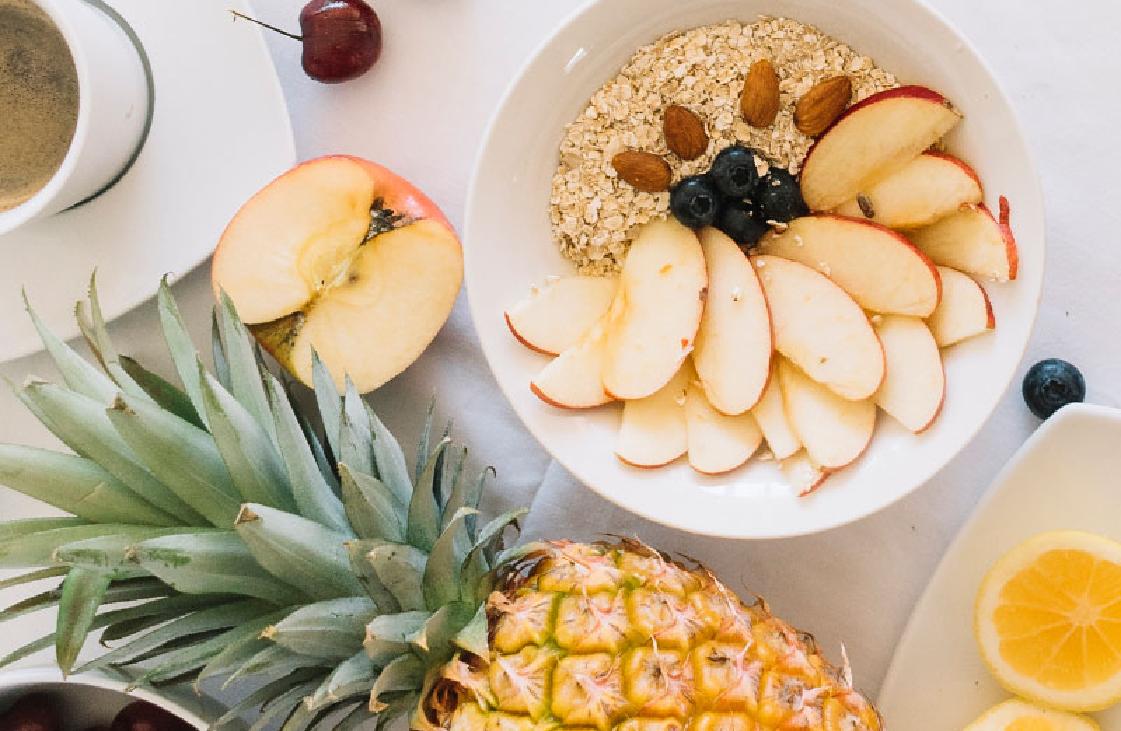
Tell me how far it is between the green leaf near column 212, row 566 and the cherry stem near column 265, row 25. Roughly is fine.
The distance is about 186mm.
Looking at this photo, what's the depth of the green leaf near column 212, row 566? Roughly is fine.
Depth: 387mm.
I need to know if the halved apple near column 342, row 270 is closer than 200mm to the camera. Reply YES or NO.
NO
